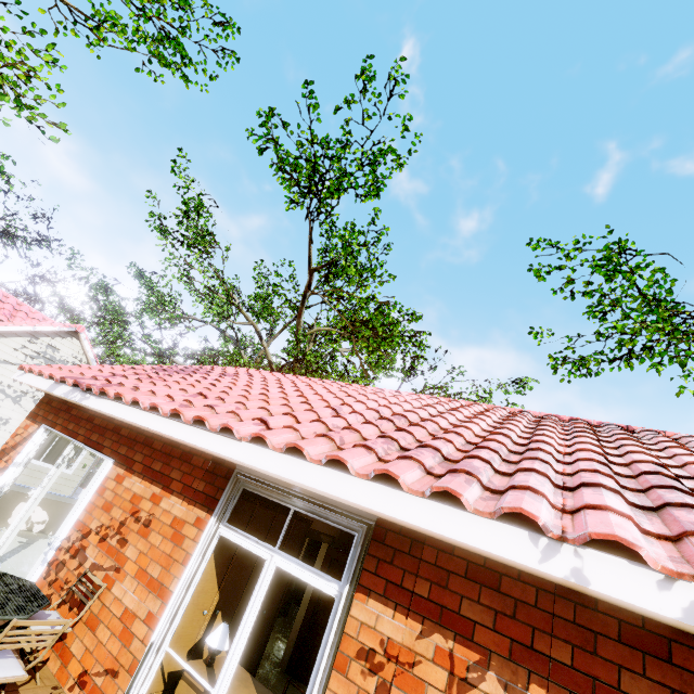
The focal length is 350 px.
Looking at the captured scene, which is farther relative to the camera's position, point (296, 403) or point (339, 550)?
point (339, 550)

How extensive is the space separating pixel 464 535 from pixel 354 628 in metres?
1.41

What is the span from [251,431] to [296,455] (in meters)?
0.83

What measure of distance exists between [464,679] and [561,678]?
0.64 metres

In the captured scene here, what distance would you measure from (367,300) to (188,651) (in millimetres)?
10476

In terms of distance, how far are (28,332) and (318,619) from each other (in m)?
15.2

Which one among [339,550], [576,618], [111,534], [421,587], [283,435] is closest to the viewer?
[576,618]

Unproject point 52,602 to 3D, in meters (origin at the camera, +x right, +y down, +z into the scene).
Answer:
(-3.79, 3.29, 4.47)

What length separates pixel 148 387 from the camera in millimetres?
6059

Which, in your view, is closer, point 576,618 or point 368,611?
point 576,618

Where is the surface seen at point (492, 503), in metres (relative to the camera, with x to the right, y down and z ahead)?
(1.10, 1.19, 2.62)

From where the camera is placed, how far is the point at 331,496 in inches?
128

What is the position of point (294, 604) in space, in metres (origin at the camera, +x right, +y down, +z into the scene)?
(-1.63, 8.00, 10.77)

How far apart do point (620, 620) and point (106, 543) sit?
5615 millimetres

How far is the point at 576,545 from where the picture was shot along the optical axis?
2.19 metres

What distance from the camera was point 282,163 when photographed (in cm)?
1015

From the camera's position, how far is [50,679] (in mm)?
3811

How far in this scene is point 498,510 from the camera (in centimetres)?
242

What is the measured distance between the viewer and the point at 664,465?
3.85 m

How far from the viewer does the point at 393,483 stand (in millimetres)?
2986

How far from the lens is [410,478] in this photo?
9.53 feet

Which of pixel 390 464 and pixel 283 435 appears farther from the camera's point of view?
pixel 283 435

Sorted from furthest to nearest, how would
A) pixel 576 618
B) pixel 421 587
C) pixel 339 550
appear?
pixel 339 550, pixel 421 587, pixel 576 618
